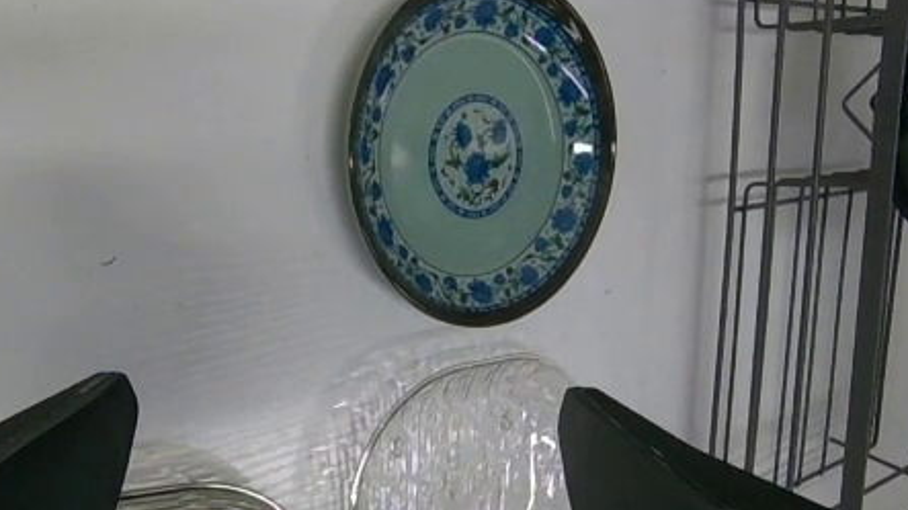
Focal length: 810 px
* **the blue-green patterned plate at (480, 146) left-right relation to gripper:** Right
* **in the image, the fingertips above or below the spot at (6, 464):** Above
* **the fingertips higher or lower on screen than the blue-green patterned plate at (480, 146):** Lower
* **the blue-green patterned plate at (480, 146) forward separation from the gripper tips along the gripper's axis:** 19.9 cm
